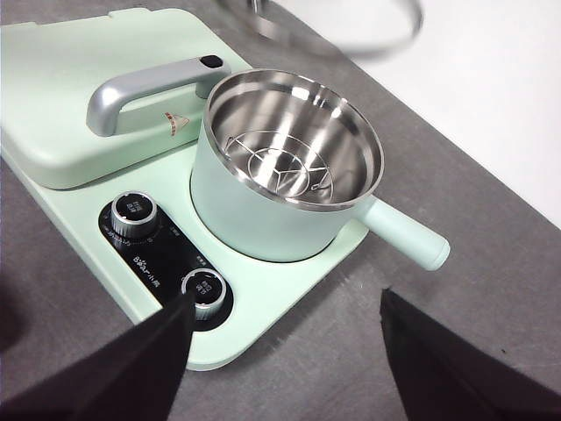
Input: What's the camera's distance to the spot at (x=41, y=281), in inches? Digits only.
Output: 12.9
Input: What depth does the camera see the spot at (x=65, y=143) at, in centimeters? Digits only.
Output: 30.7
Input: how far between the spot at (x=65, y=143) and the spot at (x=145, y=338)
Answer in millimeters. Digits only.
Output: 270
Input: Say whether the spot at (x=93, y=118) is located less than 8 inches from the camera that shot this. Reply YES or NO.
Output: NO
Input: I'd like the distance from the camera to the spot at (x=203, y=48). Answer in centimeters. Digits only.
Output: 44.1
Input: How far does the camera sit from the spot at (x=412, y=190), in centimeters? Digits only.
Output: 56.5
